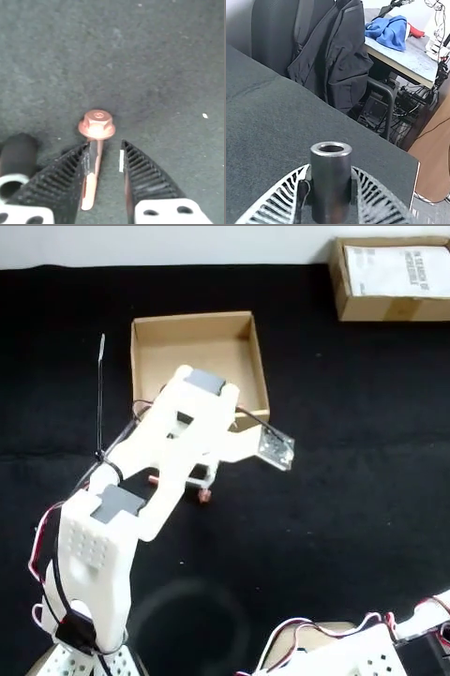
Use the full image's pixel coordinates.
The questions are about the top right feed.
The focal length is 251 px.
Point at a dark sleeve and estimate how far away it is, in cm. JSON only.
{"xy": [330, 182], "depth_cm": 11.6}
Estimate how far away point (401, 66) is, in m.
1.03
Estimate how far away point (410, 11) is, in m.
1.82
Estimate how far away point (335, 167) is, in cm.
11.4
